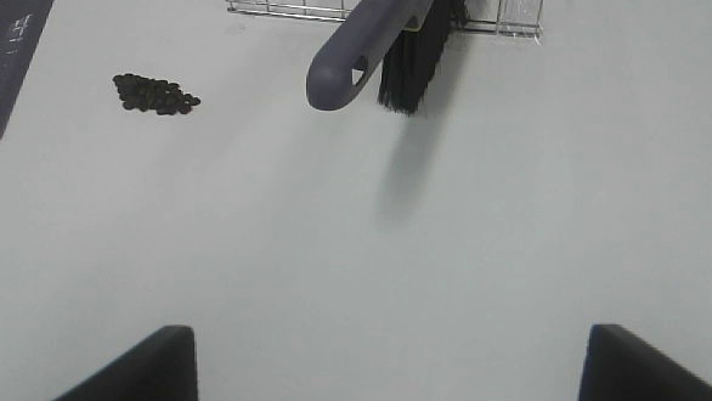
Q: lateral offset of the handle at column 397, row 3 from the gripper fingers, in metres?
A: right by 0.013
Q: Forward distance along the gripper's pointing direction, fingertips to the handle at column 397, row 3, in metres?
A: 0.325
